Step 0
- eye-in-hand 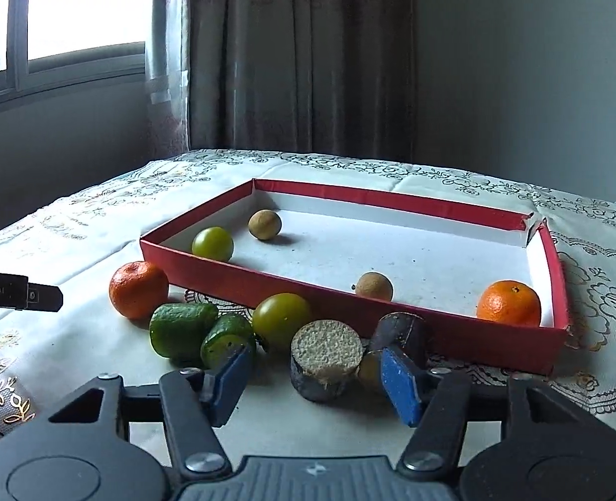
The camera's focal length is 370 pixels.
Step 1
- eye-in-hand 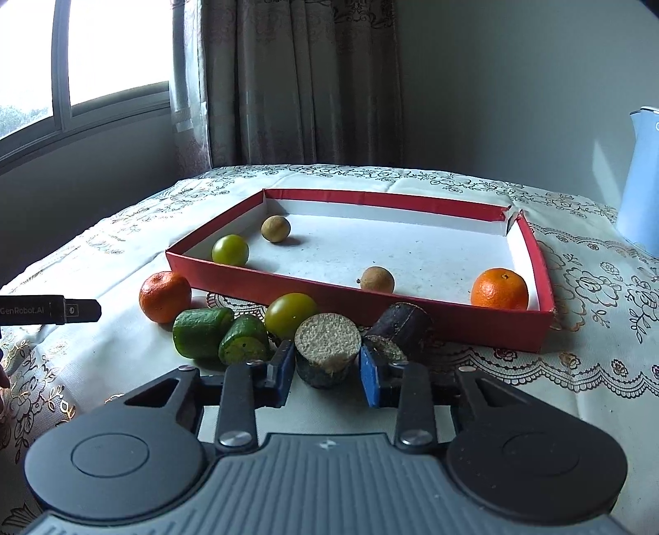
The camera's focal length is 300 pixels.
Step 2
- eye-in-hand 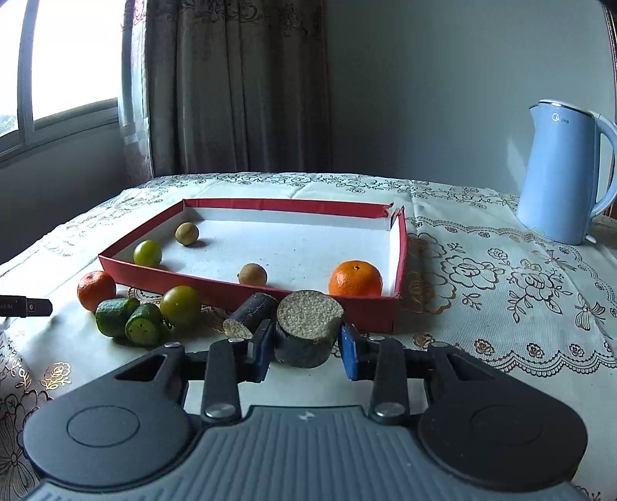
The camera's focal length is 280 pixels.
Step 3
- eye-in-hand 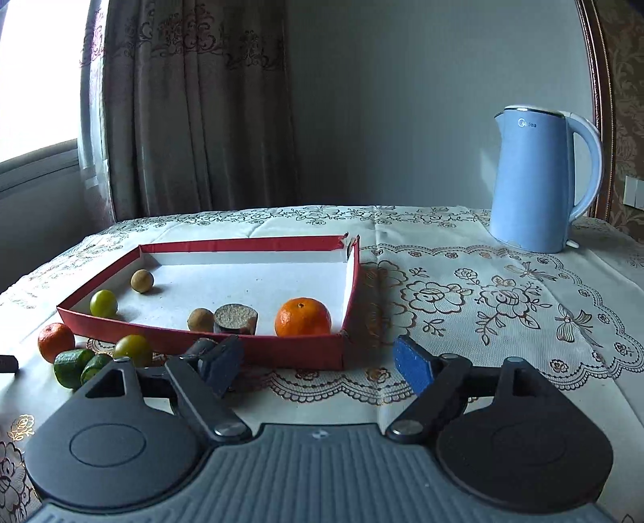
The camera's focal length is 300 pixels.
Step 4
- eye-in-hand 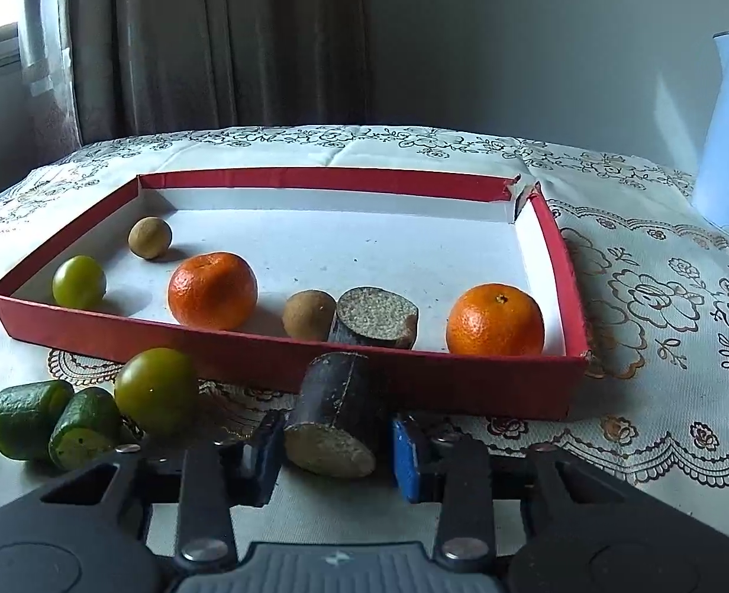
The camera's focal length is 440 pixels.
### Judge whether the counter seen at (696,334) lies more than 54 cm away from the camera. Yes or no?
No.

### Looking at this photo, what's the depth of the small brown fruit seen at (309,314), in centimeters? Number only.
19.6

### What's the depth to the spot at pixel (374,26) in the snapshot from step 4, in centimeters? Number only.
111.7

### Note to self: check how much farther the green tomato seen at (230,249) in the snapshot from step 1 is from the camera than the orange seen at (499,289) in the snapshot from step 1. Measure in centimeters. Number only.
8.3

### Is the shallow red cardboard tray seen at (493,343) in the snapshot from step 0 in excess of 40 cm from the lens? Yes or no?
No.

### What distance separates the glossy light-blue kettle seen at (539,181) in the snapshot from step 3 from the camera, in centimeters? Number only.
35.4

